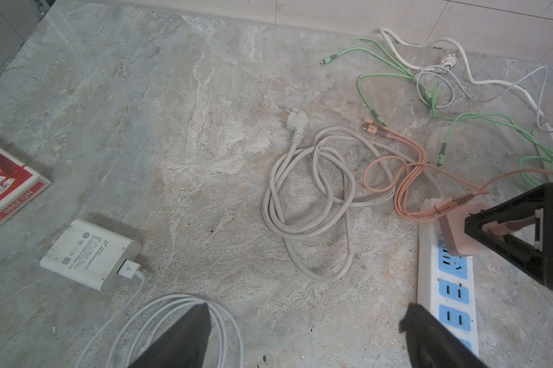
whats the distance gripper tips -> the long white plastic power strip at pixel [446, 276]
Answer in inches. Approx. 9.1 inches
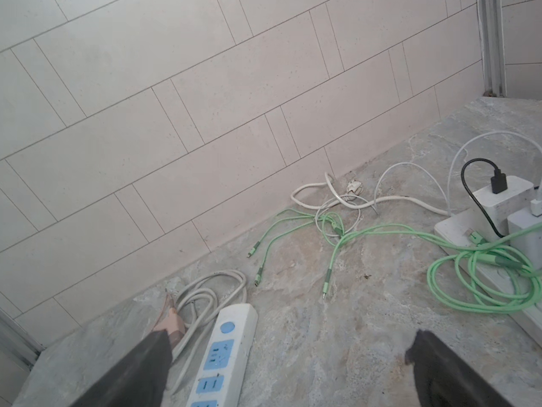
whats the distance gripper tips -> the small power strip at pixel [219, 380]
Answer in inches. Approx. 11.2 inches
